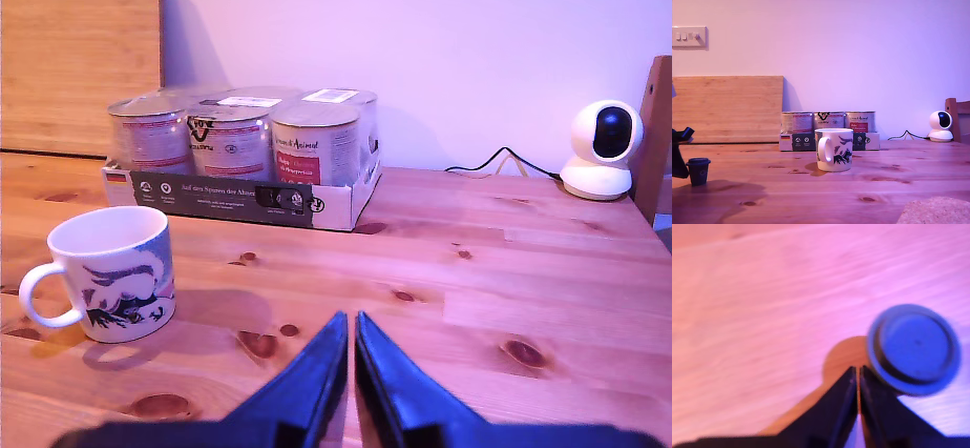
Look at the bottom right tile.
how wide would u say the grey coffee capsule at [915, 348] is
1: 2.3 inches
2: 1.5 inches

2

